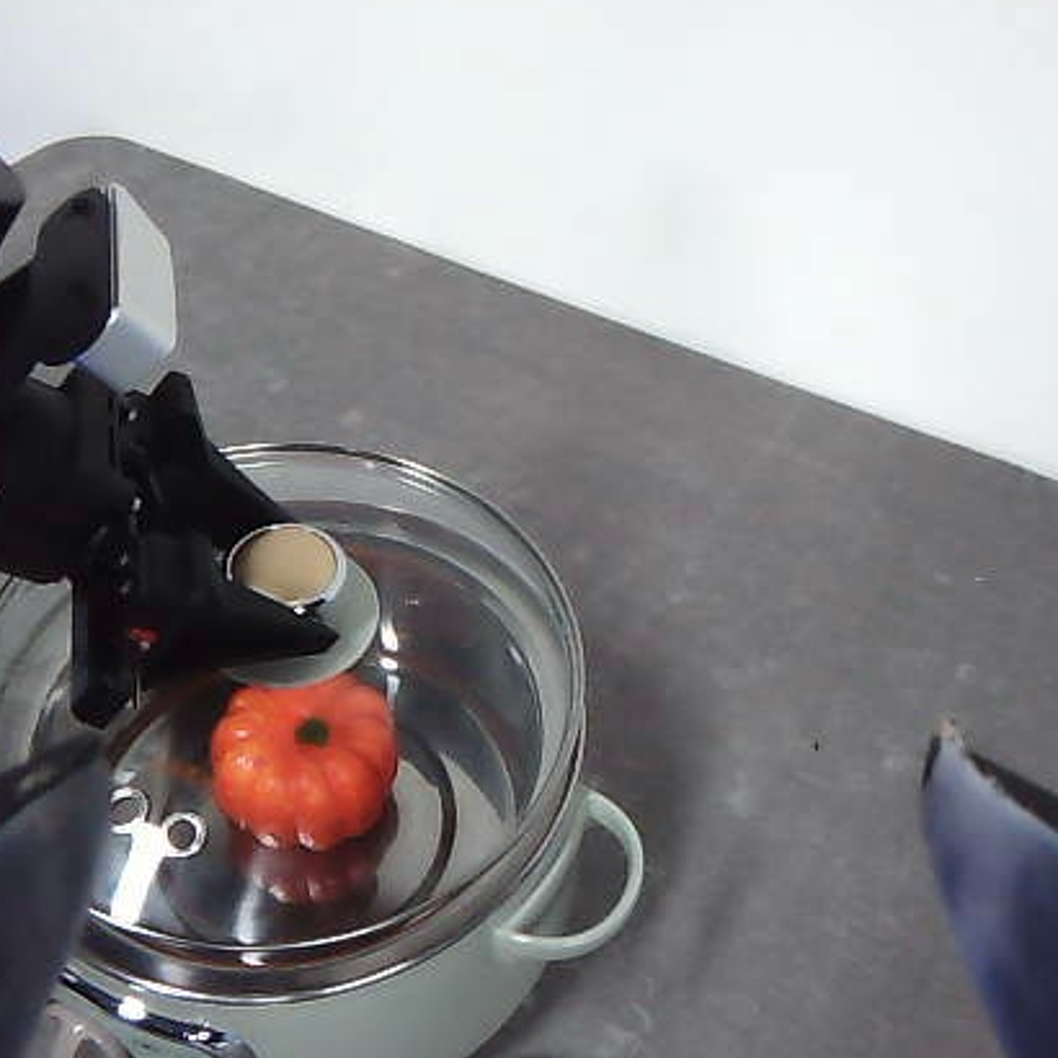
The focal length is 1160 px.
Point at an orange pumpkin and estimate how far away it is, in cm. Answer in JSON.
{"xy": [300, 757], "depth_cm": 48.3}
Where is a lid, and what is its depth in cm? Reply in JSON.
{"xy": [478, 625], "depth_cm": 53.2}
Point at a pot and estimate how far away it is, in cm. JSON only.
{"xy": [452, 1012], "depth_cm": 43.8}
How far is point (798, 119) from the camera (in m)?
0.730
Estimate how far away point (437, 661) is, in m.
0.556
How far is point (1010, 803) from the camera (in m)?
0.111
